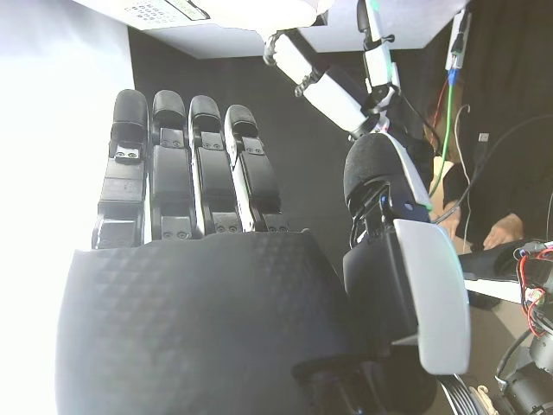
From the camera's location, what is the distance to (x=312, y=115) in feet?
2.67

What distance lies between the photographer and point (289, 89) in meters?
0.79

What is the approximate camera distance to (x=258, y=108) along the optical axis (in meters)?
0.79
